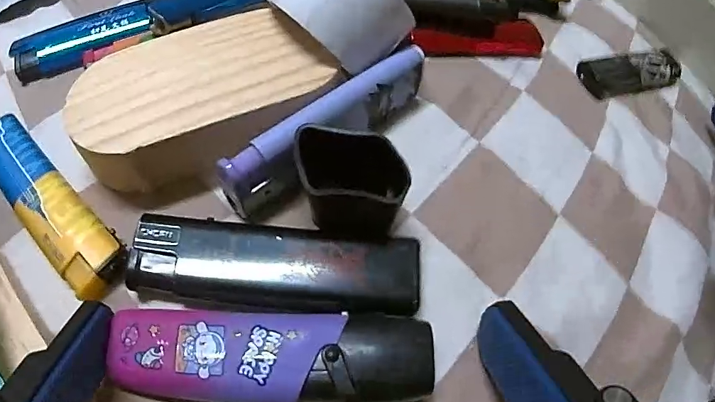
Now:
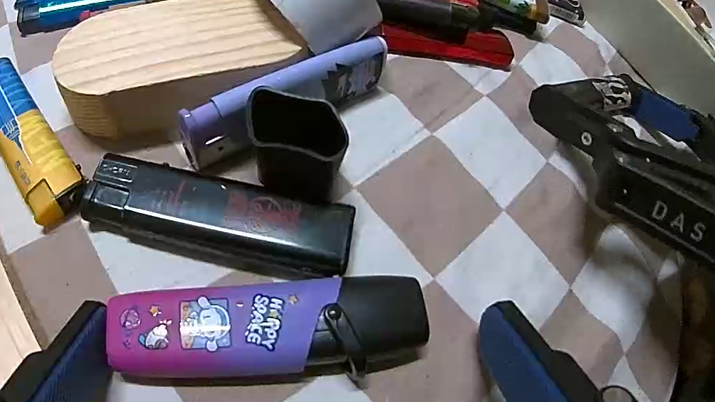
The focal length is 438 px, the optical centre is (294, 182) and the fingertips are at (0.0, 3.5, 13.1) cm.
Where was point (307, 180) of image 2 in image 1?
[368, 220]
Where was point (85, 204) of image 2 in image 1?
[129, 273]
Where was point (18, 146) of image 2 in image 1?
[43, 217]
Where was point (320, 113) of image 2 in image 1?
[376, 150]
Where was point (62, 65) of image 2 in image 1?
[75, 122]
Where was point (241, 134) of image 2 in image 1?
[288, 175]
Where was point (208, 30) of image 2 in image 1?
[231, 62]
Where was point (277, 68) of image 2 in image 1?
[315, 97]
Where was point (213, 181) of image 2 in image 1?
[266, 232]
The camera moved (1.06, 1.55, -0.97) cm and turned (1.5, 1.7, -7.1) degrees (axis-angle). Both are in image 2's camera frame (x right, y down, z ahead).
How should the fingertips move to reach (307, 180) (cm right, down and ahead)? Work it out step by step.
Match in image 1: (368, 220)
Lens distortion: small
With the camera's turn undone = (368, 220) rotated by (-1.5, -1.7, 7.1) degrees = (349, 239)
Shift in y = 239 − 180 = 59 px
Pixels from centre = 239 − 182 = 57 px
Depth = (focal length × move down − pixels from centre × move ahead) ÷ shift = (438 × 1.55 − 57 × (-0.97)) ÷ 59 = (678.9 − (-55.29)) ÷ 59 = 734.19 ÷ 59 = 12.4 cm
Right of the camera = (x − centre x) × depth ÷ focal length = (307 − 294) × 12.4 ÷ 438 = 0.4 cm
Down from the camera = (y − centre y) × depth ÷ focal length = (180 − 182) × 12.4 ÷ 438 = -0.1 cm
Offset = (right, down, depth) − fingertips = (0.4, -0.1, 12.4) − (0.0, 3.5, 13.1) = (0.4, -3.6, -0.7) cm
Between the fingers? no
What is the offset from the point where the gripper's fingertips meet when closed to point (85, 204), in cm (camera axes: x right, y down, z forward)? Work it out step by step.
Match in image 1: (129, 273)
Lens distortion: large, but it has little effect on this depth
With the camera's turn undone = (129, 273) rotated by (-1.5, -1.7, 7.1) degrees = (102, 264)
Shift in y = 264 − 204 = 60 px
Pixels from centre = 264 − 182 = 82 px
Depth = (focal length × move down − pixels from centre × move ahead) ÷ shift = (438 × 1.55 − 82 × (-0.97)) ÷ 60 = (678.9 − (-79.54)) ÷ 60 = 758.44 ÷ 60 = 12.6 cm
Right of the camera ≈ -6.6 cm
Down from the camera ≈ 0.7 cm
Offset = (right, down, depth) − fingertips = (-6.6, 0.7, 12.6) − (0.0, 3.5, 13.1) = (-6.6, -2.8, -0.5) cm
Between the fingers? no
